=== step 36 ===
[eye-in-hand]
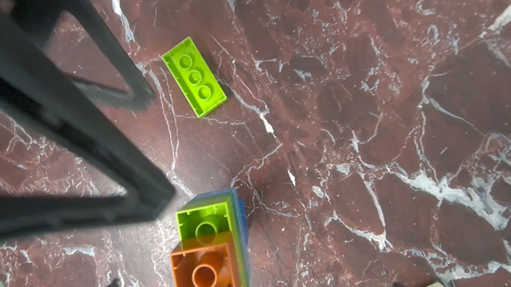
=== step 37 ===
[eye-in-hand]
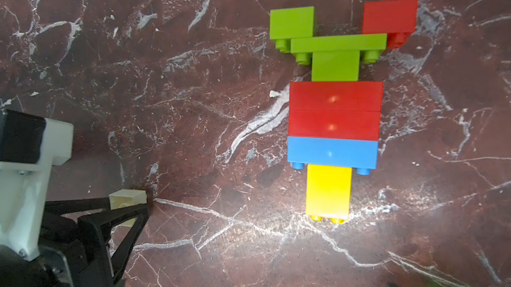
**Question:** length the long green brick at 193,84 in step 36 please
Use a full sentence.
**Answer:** Measured along its longest side, the long green brick at 193,84 in step 36 is about 6.6 centimetres.

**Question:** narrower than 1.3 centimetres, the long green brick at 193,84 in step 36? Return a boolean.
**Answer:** False

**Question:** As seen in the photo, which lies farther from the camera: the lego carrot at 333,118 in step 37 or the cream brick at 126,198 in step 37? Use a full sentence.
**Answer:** Ranking the lego carrot at 333,118 in step 37 and the cream brick at 126,198 in step 37 by depth, the farther comes out as the cream brick.

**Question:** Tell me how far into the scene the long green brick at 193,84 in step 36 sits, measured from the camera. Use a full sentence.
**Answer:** The camera is separated from the long green brick at 193,84 in step 36 by 24.7 centimetres.

